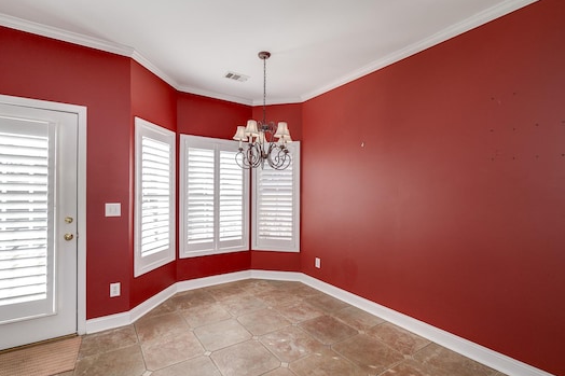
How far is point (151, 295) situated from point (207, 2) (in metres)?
3.11

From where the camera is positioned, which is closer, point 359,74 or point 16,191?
point 16,191

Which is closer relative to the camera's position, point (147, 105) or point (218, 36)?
point (218, 36)

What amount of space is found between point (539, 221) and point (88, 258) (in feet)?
12.7

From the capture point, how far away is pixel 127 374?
198 centimetres

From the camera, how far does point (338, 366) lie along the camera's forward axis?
2.15 metres

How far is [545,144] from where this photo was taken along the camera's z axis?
203cm

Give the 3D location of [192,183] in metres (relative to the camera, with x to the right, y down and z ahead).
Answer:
(-1.29, -0.06, 3.74)

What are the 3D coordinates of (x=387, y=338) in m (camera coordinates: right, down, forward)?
(1.01, 1.47, 2.61)

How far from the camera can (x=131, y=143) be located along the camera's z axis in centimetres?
279

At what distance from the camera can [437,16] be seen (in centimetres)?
239

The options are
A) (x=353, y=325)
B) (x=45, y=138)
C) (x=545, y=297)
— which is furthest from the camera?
(x=353, y=325)

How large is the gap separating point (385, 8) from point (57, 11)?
2721 mm

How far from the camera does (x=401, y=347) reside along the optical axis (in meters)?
2.47

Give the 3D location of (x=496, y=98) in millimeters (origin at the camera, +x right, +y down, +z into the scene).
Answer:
(1732, -724, 2265)

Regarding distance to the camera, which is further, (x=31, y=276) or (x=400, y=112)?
(x=400, y=112)

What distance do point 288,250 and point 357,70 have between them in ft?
8.86

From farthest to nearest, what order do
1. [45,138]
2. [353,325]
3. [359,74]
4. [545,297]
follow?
[359,74]
[353,325]
[45,138]
[545,297]

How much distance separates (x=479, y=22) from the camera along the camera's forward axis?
236cm

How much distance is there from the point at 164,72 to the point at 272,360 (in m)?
3.45

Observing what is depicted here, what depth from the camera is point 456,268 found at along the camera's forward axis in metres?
2.46

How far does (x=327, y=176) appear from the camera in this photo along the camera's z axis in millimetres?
3821

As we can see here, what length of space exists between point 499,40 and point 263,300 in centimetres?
351
